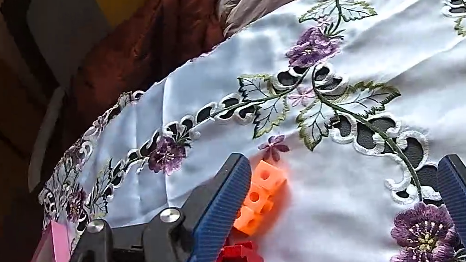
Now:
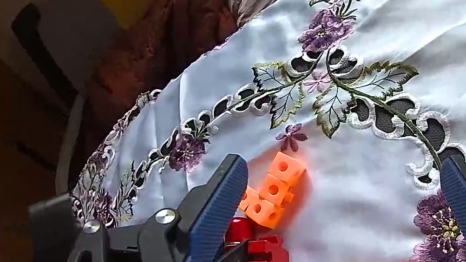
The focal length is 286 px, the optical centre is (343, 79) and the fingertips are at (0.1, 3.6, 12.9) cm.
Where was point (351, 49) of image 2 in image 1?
[337, 68]
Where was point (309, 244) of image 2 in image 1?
[286, 251]
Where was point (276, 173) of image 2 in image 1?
[258, 180]
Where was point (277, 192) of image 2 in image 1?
[257, 199]
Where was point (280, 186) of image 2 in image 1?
[261, 194]
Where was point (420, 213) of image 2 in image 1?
[397, 226]
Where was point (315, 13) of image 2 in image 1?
[303, 30]
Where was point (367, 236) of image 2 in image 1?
[344, 246]
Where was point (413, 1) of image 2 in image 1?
[400, 26]
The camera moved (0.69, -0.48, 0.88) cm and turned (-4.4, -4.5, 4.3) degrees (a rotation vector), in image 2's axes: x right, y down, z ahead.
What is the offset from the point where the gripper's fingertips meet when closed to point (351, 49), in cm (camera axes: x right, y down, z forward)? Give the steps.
In image 1: (337, 68)
Lens distortion: small
Corrected for the turn = (337, 68) rotated by (4.4, 4.5, -4.3) degrees = (358, 46)
Shift in x = 358 − 351 = 7 px, too small to triangulate
Estimated depth ≈ 27.6 cm
Right of the camera = (x − centre x) × depth ÷ focal length = (351 − 343) × 27.6 ÷ 286 = 0.8 cm
Down from the camera = (y − centre y) × depth ÷ focal length = (49 − 79) × 27.6 ÷ 286 = -2.9 cm
Offset = (right, down, depth) − fingertips = (0.8, -2.9, 27.6) − (0.1, 3.6, 12.9) = (0.7, -6.5, 14.7) cm
Would the fingertips close on that exact spot? no
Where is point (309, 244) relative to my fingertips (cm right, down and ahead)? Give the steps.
In image 1: (286, 251)
Lens distortion: too large to triangulate
Estimated depth ≈ 18.2 cm
Right of the camera ≈ -2.5 cm
Down from the camera ≈ 12.0 cm
Offset = (right, down, depth) − fingertips = (-2.5, 12.0, 18.2) − (0.1, 3.6, 12.9) = (-2.6, 8.4, 5.3) cm
Would the fingertips close on that exact spot? no
